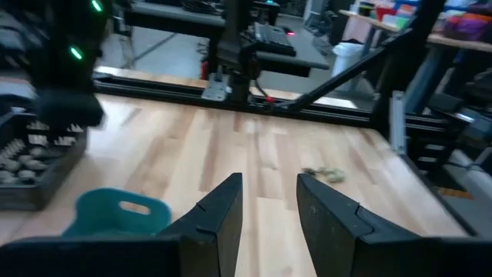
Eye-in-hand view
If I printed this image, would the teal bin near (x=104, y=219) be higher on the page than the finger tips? No.
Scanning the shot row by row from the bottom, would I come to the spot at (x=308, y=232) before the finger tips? Yes.
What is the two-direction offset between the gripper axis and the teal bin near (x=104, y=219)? The sideways and vertical offset from the gripper's axis to the teal bin near (x=104, y=219) is 17.0 cm to the left and 12.1 cm down.
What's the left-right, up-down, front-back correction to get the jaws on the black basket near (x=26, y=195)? Travel 25.5 cm to the left, 9.3 cm down and 13.7 cm forward.
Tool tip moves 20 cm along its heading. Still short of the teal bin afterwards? no
